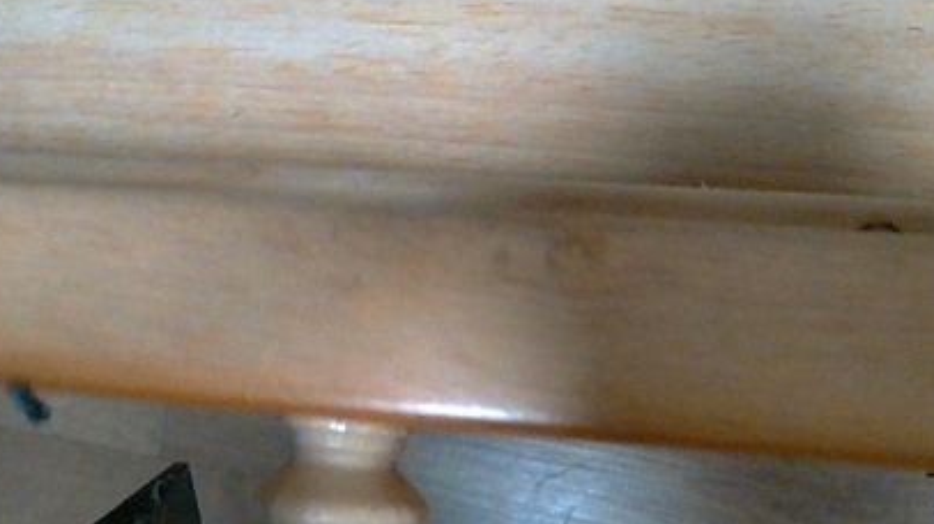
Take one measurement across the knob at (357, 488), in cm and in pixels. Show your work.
Actual size ~ 1.9 cm
Edges: (263, 488), (415, 488)
Size in pixels = 415 - 263 = 152 px
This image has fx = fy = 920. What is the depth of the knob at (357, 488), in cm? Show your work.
Depth = focal length * actual size / size in pixels = 920 * 1.9 / 152 = 11.5 cm
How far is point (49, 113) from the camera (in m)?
0.170
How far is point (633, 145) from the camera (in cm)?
15.4
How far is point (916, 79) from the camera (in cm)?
15.1
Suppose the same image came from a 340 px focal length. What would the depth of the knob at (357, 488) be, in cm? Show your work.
Depth = focal length * actual size / size in pixels = 340 * 1.9 / 152 = 4.2 cm
